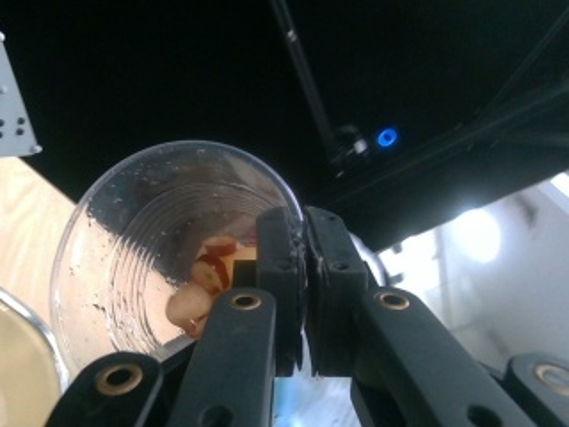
(1) the depth at point (550, 32)? I need it in cm.
Solution: 104.4 cm
(2) Farther one, point (527, 52) or point (45, 246)?
Solution: point (527, 52)
(3) Is point (317, 59) more than 260 cm from where the picture was taken? (Y/N)
Solution: N
(4) Is point (349, 189) or point (160, 111) the nearer one?
Solution: point (160, 111)
(5) Point (461, 201): less than 200 cm from camera? (Y/N)
Solution: Y
